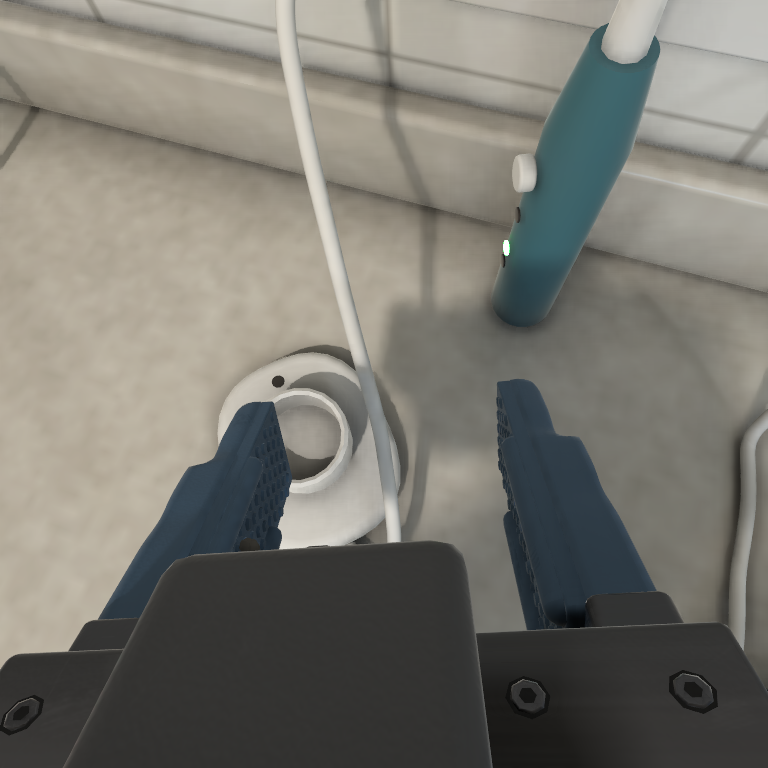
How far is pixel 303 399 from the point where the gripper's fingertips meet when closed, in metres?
0.09

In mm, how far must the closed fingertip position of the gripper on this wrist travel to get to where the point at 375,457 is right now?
81

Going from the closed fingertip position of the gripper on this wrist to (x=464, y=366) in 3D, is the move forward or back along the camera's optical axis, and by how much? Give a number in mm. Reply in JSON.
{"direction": "forward", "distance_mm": 105}

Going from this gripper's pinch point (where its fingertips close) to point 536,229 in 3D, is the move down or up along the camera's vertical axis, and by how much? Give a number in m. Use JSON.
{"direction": "up", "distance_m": 0.070}

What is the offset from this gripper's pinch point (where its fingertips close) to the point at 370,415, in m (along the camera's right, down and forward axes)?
(-0.006, -0.002, 0.042)

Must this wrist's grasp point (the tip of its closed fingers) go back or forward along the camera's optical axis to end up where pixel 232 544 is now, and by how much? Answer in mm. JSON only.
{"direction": "back", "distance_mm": 49}

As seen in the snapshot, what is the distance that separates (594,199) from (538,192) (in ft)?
0.06

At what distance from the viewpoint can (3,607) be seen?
0.776 feet

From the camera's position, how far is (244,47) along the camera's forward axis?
25.3 centimetres

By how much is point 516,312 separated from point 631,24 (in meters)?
0.14

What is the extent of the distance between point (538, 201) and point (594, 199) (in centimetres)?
1.8

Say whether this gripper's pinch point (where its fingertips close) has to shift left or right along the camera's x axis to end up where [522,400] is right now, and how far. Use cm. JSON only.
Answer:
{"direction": "right", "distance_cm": 3.3}

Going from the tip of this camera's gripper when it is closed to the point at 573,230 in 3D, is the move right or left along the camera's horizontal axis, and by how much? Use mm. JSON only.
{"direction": "right", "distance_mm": 66}

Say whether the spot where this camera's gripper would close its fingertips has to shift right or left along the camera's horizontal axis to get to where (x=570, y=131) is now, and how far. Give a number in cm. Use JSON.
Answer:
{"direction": "right", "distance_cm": 5.3}

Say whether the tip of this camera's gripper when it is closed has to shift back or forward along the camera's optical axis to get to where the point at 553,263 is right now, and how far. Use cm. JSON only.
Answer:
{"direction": "forward", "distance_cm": 5.5}

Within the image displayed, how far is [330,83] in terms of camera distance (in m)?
0.25

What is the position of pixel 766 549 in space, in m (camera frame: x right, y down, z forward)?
(0.162, 0.070, 0.230)

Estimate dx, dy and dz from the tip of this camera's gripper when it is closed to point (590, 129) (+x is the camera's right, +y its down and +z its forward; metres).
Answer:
(0.057, -0.086, -0.005)

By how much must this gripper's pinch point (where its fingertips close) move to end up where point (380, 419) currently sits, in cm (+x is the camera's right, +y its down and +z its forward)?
(-0.3, -0.1, 4.2)

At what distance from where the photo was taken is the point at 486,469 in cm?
24.6
